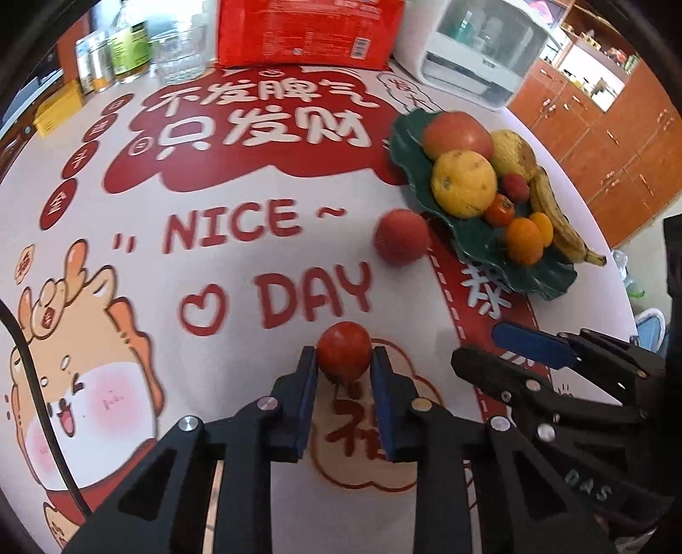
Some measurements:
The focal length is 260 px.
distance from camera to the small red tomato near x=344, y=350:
11.1 cm
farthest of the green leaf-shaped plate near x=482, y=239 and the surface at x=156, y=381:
The green leaf-shaped plate near x=482, y=239
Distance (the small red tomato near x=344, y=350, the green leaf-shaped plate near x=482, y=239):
15.3 cm
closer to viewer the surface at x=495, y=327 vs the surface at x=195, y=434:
The surface at x=195, y=434
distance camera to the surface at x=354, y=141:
21.5 cm
